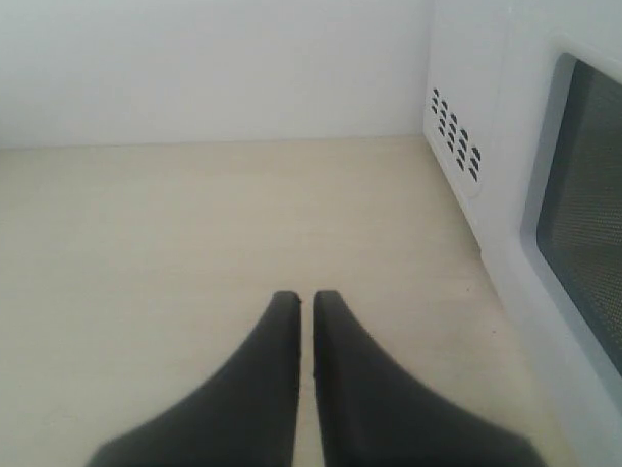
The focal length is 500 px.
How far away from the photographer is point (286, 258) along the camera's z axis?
1.470 ft

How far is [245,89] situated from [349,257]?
29.5 centimetres

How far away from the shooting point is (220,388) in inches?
2.91

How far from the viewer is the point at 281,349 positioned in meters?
0.09

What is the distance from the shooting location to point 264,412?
0.221 ft

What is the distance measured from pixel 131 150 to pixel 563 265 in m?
0.53

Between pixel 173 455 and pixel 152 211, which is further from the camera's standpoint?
pixel 152 211

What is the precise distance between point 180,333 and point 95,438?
3.55 inches

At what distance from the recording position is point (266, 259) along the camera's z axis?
0.45m

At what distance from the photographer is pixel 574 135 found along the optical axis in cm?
27.5

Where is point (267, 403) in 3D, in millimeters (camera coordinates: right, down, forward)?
(-6, 24, 71)

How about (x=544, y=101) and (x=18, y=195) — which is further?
(x=18, y=195)

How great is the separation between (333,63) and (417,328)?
0.36 m

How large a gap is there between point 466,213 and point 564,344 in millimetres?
194

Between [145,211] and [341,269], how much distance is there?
0.730ft

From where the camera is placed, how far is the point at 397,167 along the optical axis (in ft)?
1.96

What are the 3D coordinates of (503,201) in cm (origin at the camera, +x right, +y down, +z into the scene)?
(13.9, -2.3, 36.4)

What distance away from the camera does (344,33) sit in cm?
58.5

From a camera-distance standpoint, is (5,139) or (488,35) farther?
(5,139)

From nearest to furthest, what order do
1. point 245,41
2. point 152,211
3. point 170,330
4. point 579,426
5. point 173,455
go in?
point 173,455 < point 579,426 < point 170,330 < point 152,211 < point 245,41

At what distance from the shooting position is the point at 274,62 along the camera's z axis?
1.988 feet

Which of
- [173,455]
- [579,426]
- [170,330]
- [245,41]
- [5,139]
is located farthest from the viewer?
[5,139]

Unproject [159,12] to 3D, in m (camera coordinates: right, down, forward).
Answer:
(-0.175, -0.255, 0.572)
